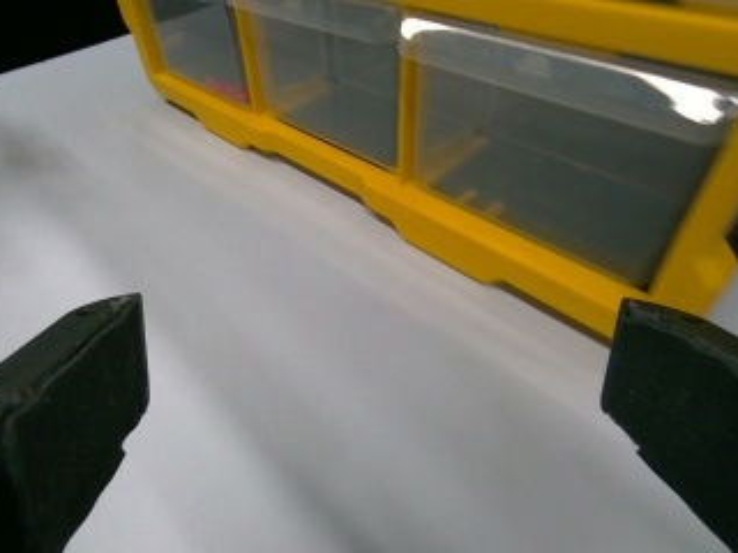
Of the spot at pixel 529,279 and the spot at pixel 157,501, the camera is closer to the spot at pixel 157,501.
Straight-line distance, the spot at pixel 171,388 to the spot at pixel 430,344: 10.7 centimetres.
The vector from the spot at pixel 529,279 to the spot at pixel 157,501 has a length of 16.4 centimetres.
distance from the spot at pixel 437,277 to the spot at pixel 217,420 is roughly 11.6 centimetres
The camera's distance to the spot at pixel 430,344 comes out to 21.0 centimetres.
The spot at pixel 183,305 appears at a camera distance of 23.1 centimetres.
